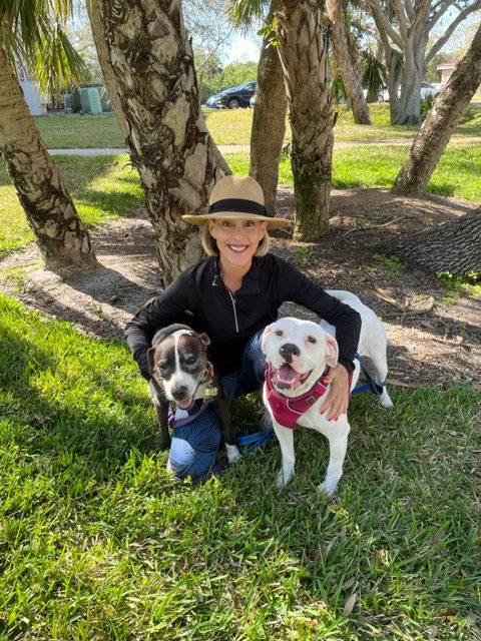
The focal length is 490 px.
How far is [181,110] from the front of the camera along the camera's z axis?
3051mm

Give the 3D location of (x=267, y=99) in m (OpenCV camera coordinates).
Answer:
(0.30, -2.50, 5.55)

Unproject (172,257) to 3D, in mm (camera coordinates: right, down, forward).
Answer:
(-502, -465, 3646)

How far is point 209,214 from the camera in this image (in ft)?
8.47

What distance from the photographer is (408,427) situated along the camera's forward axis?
9.53 ft

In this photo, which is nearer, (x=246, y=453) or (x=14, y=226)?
(x=246, y=453)

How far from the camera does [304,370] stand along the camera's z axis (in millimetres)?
2115

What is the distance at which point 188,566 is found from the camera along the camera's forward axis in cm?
212

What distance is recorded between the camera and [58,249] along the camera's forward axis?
497cm

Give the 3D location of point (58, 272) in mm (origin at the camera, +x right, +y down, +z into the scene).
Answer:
(-1866, -488, 5039)

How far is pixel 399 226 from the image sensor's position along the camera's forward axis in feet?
19.6

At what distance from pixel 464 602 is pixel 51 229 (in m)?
4.47

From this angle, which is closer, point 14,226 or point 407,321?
point 407,321

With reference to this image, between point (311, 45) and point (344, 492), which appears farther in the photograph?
point (311, 45)

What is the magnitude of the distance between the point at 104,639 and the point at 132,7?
120 inches

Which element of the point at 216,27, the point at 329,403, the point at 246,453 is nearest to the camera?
the point at 329,403

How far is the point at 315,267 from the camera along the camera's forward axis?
16.4 ft

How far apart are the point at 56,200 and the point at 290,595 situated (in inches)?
162

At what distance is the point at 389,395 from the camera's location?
323 cm

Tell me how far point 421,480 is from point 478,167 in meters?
9.55

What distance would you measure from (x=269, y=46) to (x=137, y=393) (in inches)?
145

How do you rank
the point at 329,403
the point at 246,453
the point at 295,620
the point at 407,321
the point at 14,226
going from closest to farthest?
the point at 295,620 < the point at 329,403 < the point at 246,453 < the point at 407,321 < the point at 14,226

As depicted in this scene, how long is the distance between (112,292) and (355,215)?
3401 millimetres
